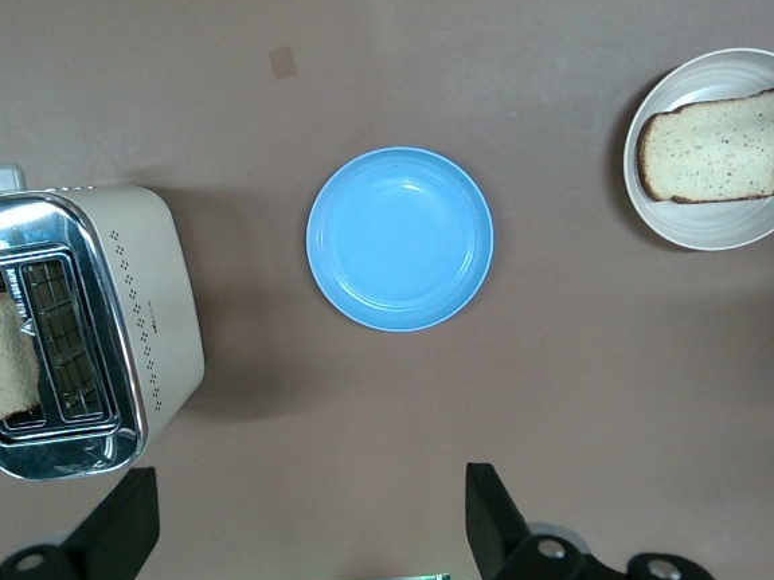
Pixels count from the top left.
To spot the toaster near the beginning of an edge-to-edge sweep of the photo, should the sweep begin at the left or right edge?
left
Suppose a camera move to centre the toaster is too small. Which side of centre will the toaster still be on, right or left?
left
